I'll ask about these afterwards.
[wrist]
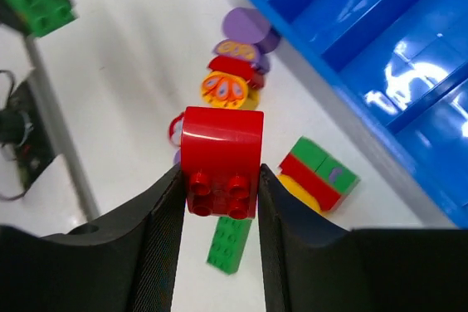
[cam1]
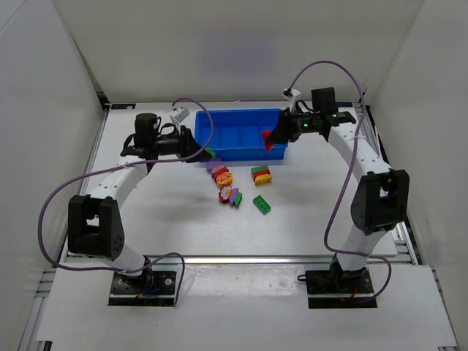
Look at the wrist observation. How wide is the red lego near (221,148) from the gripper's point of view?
0.032 meters.
